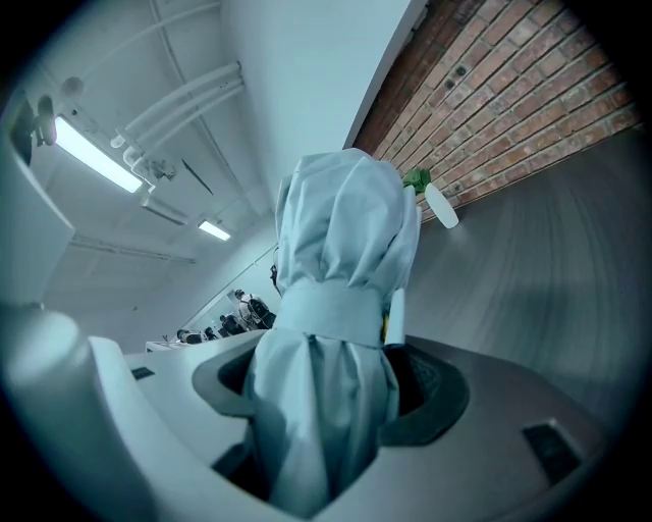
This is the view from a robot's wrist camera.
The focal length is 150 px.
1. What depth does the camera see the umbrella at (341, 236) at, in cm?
9.1 cm.
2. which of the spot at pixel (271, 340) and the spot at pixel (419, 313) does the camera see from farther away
The spot at pixel (419, 313).
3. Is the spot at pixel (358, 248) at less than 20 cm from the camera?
Yes.
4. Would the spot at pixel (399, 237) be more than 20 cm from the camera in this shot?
No.
